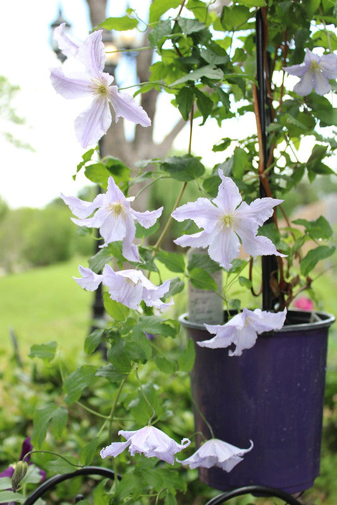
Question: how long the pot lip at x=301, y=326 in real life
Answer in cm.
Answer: Estimated 17.9cm.

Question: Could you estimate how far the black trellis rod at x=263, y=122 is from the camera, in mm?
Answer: The camera is 907mm from the black trellis rod at x=263, y=122.

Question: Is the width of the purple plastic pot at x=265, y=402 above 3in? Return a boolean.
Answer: true

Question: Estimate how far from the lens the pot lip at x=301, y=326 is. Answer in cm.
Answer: It's about 89.2cm away.

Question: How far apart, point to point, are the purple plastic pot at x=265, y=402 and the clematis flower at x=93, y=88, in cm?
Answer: I get 39.2cm.

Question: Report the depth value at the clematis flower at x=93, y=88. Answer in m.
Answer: Maybe 0.781m.

